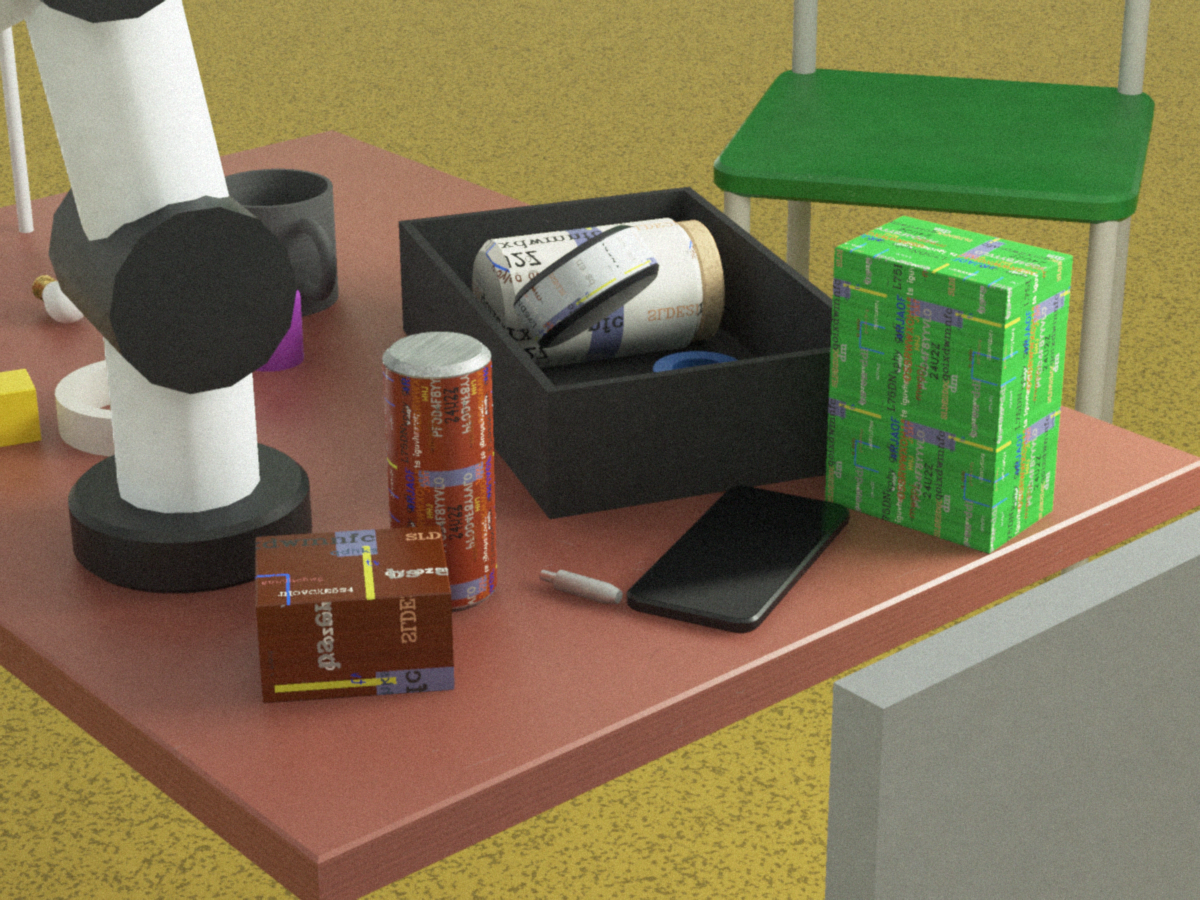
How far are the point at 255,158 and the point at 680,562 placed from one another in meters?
0.792

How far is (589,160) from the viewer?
13.247 ft

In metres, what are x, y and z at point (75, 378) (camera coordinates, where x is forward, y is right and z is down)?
(1.418, -0.312, -0.043)

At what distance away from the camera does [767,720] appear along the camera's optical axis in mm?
2357

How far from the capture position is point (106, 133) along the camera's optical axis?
1134 millimetres

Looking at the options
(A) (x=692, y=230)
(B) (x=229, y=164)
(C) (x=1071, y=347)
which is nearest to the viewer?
(A) (x=692, y=230)

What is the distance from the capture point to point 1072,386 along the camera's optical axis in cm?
312.7

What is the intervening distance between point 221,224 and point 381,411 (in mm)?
293

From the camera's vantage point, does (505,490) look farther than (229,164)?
No

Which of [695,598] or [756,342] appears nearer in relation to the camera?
[695,598]

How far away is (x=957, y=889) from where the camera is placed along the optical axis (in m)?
0.735

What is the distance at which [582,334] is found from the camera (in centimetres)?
144.9

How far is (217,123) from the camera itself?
425.1cm

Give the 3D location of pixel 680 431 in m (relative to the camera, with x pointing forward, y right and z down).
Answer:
(1.301, 0.044, -0.010)

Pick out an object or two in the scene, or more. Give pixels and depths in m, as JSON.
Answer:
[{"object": "bulb", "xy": [55, 300], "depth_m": 1.550}]

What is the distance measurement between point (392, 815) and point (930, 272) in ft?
1.330

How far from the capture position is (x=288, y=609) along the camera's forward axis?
1.098 metres

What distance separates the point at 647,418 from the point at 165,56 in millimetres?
329
